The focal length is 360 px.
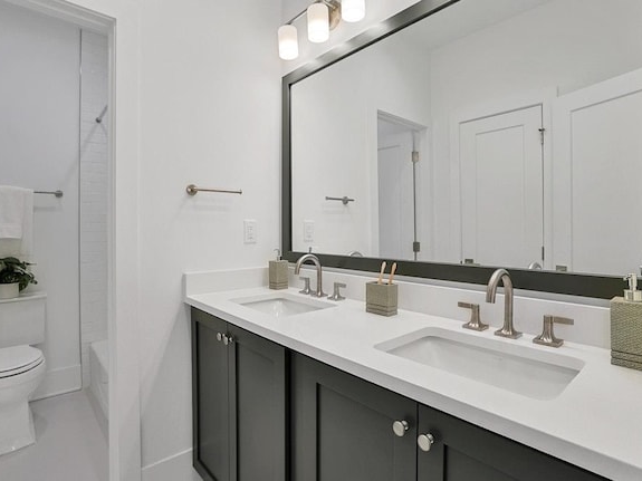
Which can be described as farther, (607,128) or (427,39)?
(427,39)

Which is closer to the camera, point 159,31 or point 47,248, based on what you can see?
point 159,31

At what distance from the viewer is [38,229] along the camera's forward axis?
8.30 ft

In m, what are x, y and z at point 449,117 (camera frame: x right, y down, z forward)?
(0.48, -0.46, 1.33)

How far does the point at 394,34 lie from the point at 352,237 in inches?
34.9

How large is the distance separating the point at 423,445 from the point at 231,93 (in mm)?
1746

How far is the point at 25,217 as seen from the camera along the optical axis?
7.86 feet

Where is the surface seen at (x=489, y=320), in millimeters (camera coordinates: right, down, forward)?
(537, 256, 1143)

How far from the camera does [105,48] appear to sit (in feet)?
9.20

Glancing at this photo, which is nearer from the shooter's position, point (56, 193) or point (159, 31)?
point (159, 31)

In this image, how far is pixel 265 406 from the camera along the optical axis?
1.19 meters

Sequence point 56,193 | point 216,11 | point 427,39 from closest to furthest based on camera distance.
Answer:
point 427,39 → point 216,11 → point 56,193

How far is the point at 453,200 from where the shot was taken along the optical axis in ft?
4.36

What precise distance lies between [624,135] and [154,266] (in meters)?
1.72

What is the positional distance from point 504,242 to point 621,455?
0.78 meters

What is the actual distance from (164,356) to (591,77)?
188cm

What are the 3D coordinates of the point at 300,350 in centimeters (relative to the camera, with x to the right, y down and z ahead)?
(-6, 31, 101)

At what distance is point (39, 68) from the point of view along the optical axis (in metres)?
2.51

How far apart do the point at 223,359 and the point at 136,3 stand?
1563 mm

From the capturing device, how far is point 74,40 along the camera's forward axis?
264 centimetres

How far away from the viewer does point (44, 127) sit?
8.27 ft

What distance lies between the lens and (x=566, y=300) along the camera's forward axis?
40.3 inches

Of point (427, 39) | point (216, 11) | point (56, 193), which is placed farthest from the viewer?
point (56, 193)
